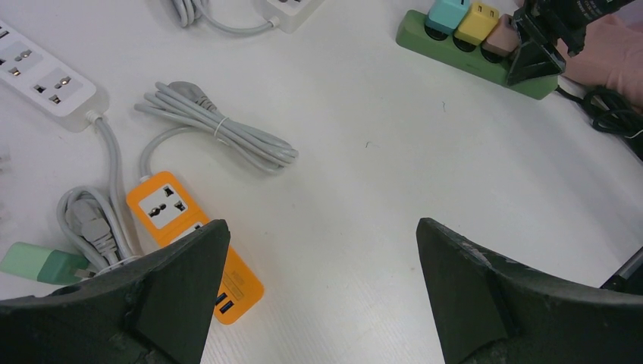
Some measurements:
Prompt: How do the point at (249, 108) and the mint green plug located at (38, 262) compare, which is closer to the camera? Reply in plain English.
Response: Between the point at (249, 108) and the mint green plug located at (38, 262), the lens is nearest to the mint green plug located at (38, 262).

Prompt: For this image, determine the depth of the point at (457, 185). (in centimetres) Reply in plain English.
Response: The point at (457, 185) lies at roughly 42.2 cm from the camera.

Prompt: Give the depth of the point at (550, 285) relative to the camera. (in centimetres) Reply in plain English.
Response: The camera is separated from the point at (550, 285) by 7.4 cm.

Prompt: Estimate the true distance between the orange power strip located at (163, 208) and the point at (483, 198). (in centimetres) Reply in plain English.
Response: The direct distance between the orange power strip located at (163, 208) and the point at (483, 198) works out to 37.6 cm.

